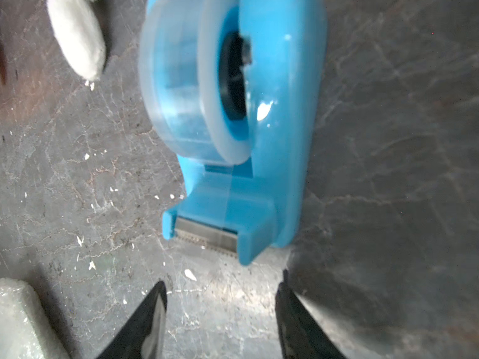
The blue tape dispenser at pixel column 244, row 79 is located 83 mm from the end effector's fingertips.
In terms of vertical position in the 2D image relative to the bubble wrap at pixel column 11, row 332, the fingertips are further up.
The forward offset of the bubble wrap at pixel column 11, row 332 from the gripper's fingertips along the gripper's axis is 55 mm.
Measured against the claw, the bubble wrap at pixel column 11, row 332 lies left.
